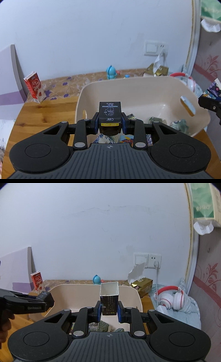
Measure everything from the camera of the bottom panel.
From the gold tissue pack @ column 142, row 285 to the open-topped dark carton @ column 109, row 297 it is 37 centimeters.
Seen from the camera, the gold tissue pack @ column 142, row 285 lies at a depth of 46 centimeters.
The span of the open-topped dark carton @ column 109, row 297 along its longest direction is 4 centimeters.
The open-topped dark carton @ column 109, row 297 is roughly 2 centimeters across.
